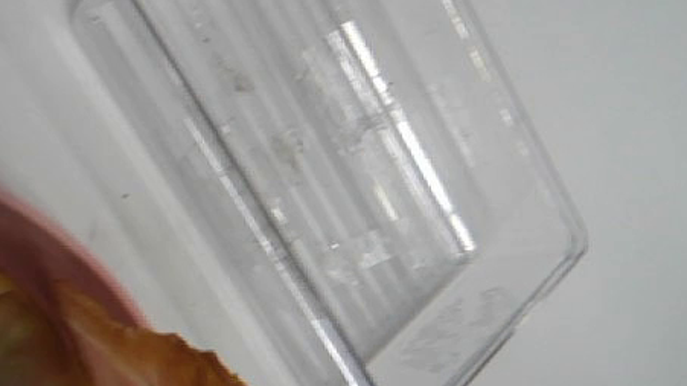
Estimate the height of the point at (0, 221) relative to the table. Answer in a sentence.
The point at (0, 221) is 2.7 cm above the table.

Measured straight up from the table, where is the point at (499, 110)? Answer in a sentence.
The point at (499, 110) is 4.3 cm above the table.

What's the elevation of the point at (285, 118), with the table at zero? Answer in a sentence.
The point at (285, 118) is 0.0 cm above the table.

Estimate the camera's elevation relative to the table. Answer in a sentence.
The lens's height over the table is 24.4 cm.

